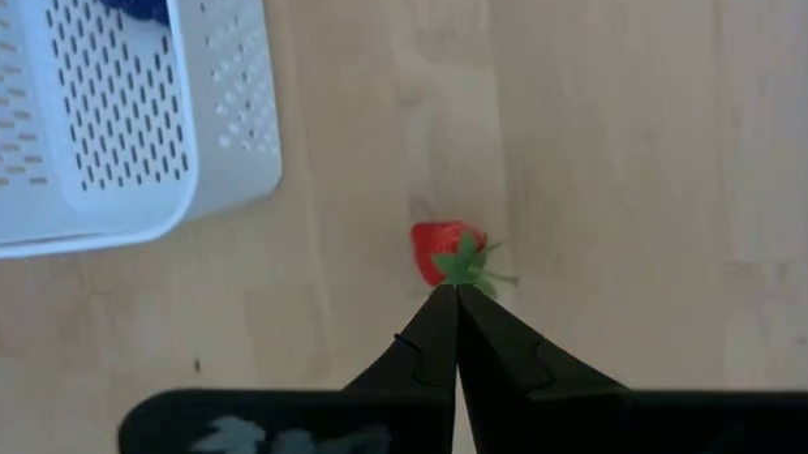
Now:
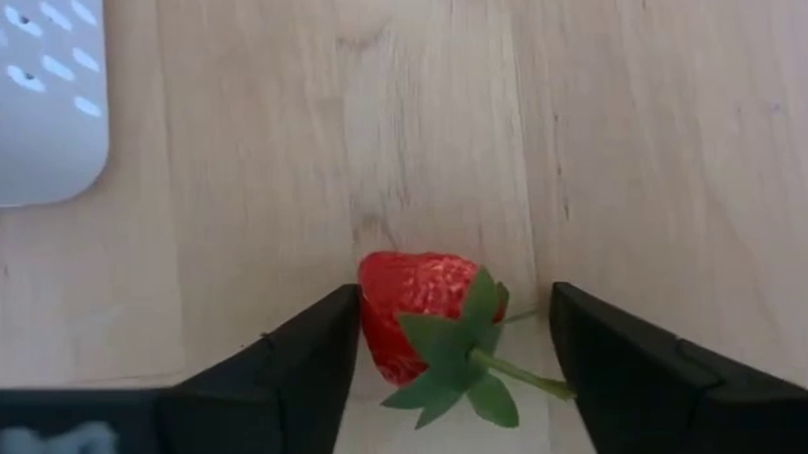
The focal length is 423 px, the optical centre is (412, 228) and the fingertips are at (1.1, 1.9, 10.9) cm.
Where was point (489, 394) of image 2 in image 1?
[483, 286]
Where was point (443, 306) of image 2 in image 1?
[452, 244]
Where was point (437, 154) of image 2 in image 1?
[454, 165]
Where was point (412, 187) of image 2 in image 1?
[440, 183]
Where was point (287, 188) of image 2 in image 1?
[373, 185]
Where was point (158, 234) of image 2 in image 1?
[309, 212]
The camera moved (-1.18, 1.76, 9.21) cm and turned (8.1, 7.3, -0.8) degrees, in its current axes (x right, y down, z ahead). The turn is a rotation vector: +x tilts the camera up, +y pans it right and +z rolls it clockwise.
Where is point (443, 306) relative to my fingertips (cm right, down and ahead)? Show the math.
Match in image 1: (452, 244)
Lens distortion: small
With the camera's turn undone = (452, 244) rotated by (-8.1, -7.3, 0.8) degrees = (397, 305)
Shift in x = 397 - 443 = -46 px
Pixels from centre = 397 - 412 = -15 px
Depth = (focal length * move right - pixels from centre * move ahead) / shift = (423 * (-1.18) - (-15) * 9.21) / (-46) = (-499.14 - (-138.15)) / (-46) = -360.99 / (-46) = 7.8 cm
Right of the camera = (x - centre x) * depth / focal length = (443 - 412) * 7.8 / 423 = 0.6 cm
Down from the camera = (y - centre y) * depth / focal length = (306 - 228) * 7.8 / 423 = 1.4 cm
From the fingertips = (right, down, depth) - fingertips = (0.6, 1.4, 7.8) - (1.1, 1.9, 10.9) = (-0.5, -0.5, -3.1) cm
Would closing now pinch that exact spot? maybe
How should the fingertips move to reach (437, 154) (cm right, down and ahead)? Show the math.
Match in image 1: (454, 165)
Lens distortion: small
With the camera's turn undone = (454, 165) rotated by (-8.1, -7.3, 0.8) degrees = (400, 226)
Shift in y = 226 - 154 = 72 px
Pixels from centre = 226 - 228 = -2 px
Depth = (focal length * move down - pixels from centre * move ahead) / shift = (423 * 1.76 - (-2) * 9.21) / 72 = (744.48 - (-18.42)) / 72 = 762.9 / 72 = 10.6 cm
Right of the camera = (x - centre x) * depth / focal length = (437 - 412) * 10.6 / 423 = 0.6 cm
Down from the camera = (y - centre y) * depth / focal length = (154 - 228) * 10.6 / 423 = -1.9 cm
From the fingertips = (right, down, depth) - fingertips = (0.6, -1.9, 10.6) - (1.1, 1.9, 10.9) = (-0.5, -3.8, -0.3) cm
Would closing now pinch that exact spot? no
